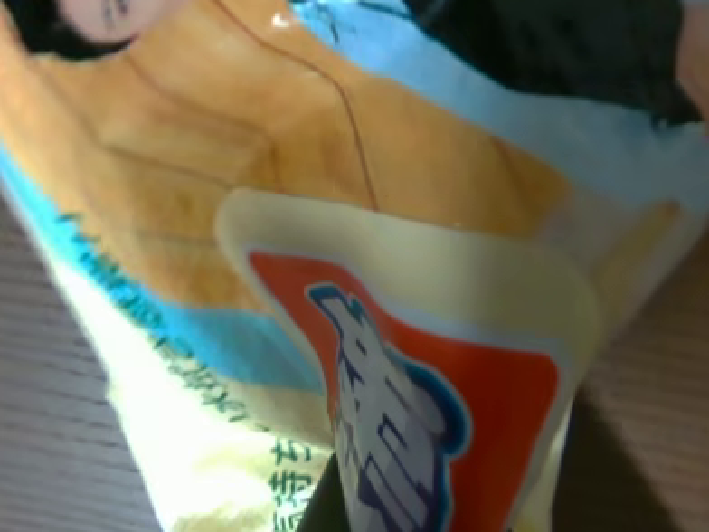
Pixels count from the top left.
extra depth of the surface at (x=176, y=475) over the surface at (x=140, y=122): 49 millimeters.
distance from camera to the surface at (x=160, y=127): 75 millimeters.
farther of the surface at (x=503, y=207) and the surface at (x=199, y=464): The surface at (x=199, y=464).
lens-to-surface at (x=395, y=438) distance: 60 millimeters.
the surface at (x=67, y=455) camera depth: 135 millimeters.
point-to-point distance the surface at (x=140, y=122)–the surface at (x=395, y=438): 51 millimeters.
